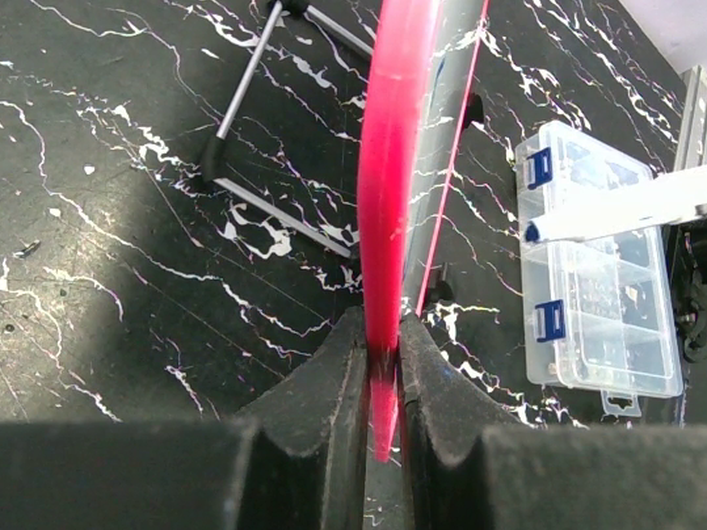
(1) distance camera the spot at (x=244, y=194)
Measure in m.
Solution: 0.318 m
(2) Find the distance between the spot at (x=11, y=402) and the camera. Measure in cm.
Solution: 24.2 cm
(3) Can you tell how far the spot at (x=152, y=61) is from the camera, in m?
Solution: 0.312 m
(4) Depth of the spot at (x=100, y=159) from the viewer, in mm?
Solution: 285 mm
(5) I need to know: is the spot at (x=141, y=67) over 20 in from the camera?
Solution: no
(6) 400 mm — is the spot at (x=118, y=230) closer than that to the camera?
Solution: yes
